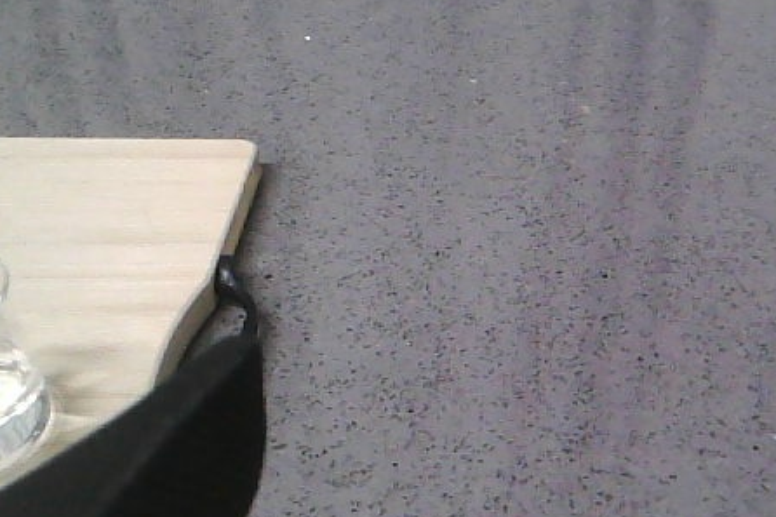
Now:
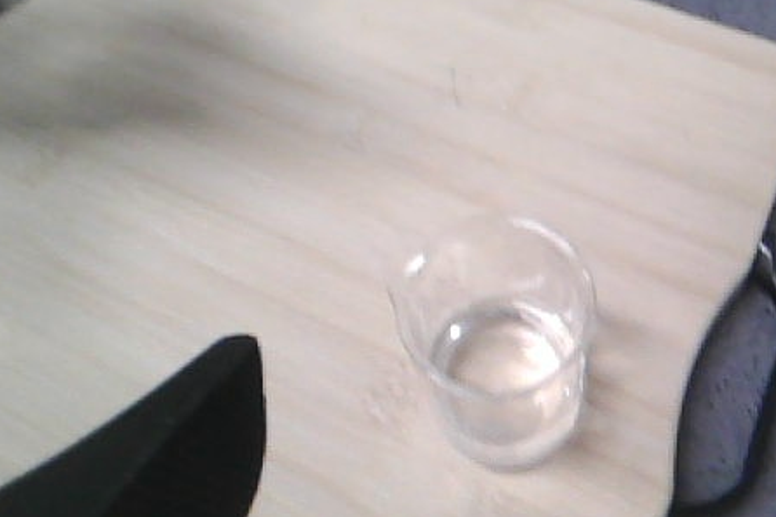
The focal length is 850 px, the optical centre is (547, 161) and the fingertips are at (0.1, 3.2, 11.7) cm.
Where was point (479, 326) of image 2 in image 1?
out of view
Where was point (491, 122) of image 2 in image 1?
out of view
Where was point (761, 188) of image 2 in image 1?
[213, 229]
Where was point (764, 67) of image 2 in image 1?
[210, 155]
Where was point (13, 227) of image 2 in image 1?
out of view
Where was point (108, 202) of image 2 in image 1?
out of view
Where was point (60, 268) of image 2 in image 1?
out of view
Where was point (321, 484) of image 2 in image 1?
out of view
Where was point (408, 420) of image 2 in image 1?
out of view
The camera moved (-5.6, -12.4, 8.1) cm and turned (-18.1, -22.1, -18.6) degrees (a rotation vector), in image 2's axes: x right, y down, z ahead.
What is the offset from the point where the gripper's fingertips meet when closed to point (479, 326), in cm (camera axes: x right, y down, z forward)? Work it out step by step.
In image 1: out of view, so can't triangulate
Estimated depth ~ 26.9 cm
Right of the camera = (x - centre x) * depth / focal length = (479 - 547) * 26.9 / 850 = -2.2 cm
Down from the camera = (y - centre y) * depth / focal length = (326 - 161) * 26.9 / 850 = 5.2 cm
From the fingertips = (right, down, depth) - fingertips = (-2.2, 5.2, 26.9) - (0.1, 3.2, 11.7) = (-2.3, 2.0, 15.2) cm
If I closed now, would that point be between the fingertips? no
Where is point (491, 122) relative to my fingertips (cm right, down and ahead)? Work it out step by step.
In image 1: out of view, so can't triangulate
Estimated depth ~ 31.9 cm
Right of the camera = (x - centre x) * depth / focal length = (491 - 547) * 31.9 / 850 = -2.1 cm
Down from the camera = (y - centre y) * depth / focal length = (122 - 161) * 31.9 / 850 = -1.5 cm
From the fingertips = (right, down, depth) - fingertips = (-2.1, -1.5, 31.9) - (0.1, 3.2, 11.7) = (-2.2, -4.7, 20.2) cm
If I closed now, would that point be between the fingertips? no
